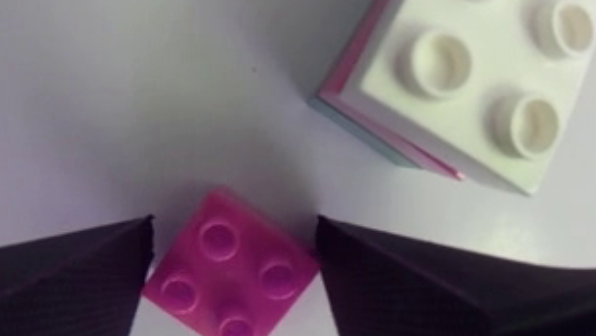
**Measure the table at (122, 18) to point (286, 215), straight line. In cm, please.**
7.2 cm.

**In the actual world, point (348, 247) is how far from the magenta brick at (231, 272)? In cm, please.**
2.9 cm.

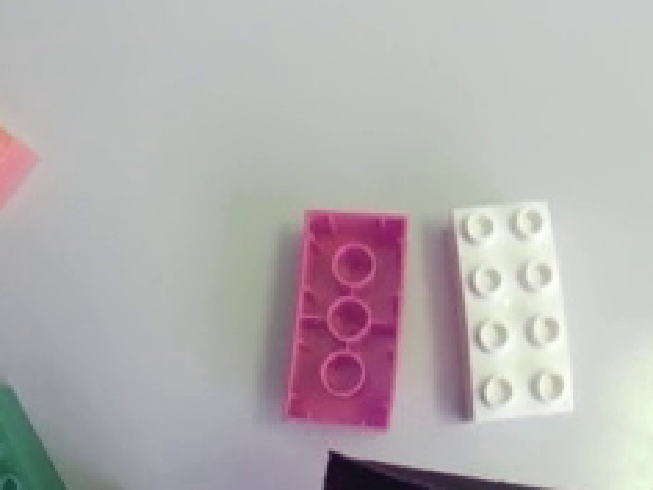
**Measure the large white brick at (510, 308) to point (427, 145), straight line. In cm, please.**
6.6 cm.

**In the actual world, the green brick at (4, 469) is how far from point (45, 220)? In cm, please.**
9.8 cm.

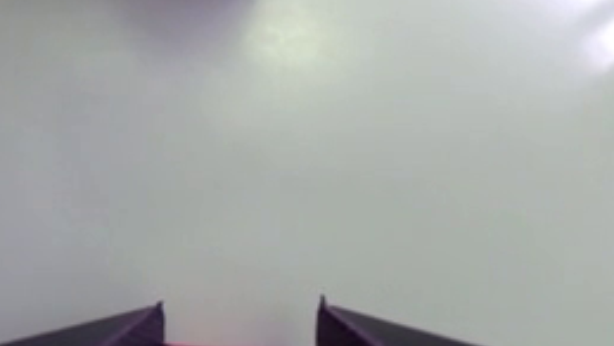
**Measure point (245, 183) to point (212, 103), straight line. In cm, please.**
2.2 cm.

**In the actual world, point (119, 117) is how far from point (169, 17)? In cm, please.**
3.1 cm.

